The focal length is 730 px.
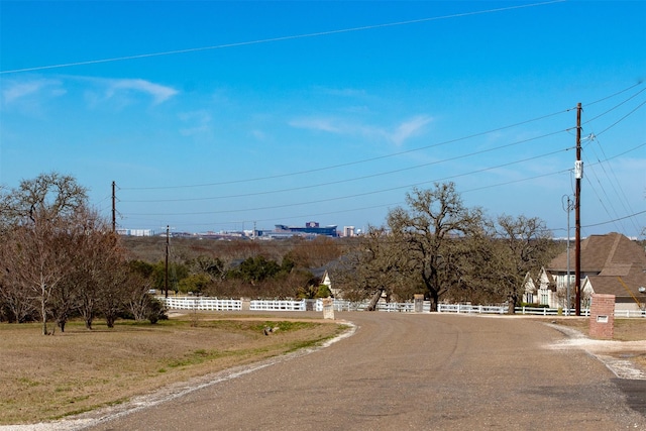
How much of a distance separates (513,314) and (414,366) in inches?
1395

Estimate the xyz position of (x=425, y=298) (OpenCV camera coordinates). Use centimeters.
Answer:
(1016, 821, 7250)

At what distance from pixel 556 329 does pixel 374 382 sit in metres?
19.3

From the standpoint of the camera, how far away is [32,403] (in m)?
15.1

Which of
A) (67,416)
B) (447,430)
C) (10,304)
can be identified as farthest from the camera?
(10,304)

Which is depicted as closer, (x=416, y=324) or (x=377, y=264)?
(x=416, y=324)

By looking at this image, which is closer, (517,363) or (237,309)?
(517,363)

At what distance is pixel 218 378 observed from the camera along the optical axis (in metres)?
17.3

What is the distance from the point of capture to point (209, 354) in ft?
95.6

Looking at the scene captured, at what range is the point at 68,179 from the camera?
2562 inches

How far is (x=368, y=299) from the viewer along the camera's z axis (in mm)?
67312

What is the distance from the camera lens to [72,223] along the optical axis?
36188mm

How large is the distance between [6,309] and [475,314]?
101ft

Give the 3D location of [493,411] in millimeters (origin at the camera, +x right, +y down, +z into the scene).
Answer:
(2826, 3254, 12148)

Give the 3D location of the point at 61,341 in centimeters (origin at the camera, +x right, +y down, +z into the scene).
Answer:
(-998, 481, 2786)

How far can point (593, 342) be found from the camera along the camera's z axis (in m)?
25.5

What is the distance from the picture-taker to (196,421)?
38.1 ft

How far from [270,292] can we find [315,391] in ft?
216

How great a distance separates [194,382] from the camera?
16.6 metres

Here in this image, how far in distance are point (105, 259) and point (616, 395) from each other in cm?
2853

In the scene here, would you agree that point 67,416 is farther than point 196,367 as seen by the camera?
No

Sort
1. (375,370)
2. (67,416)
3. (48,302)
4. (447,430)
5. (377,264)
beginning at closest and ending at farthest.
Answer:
(447,430) → (67,416) → (375,370) → (48,302) → (377,264)

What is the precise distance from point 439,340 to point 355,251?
41.3 metres
